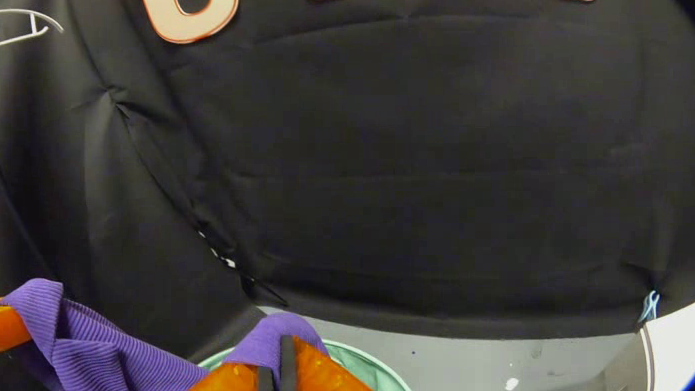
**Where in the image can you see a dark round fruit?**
I don't see any dark round fruit in this image.

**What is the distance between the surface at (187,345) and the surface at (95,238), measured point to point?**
0.53 metres.

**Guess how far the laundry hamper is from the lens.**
0.49 metres.

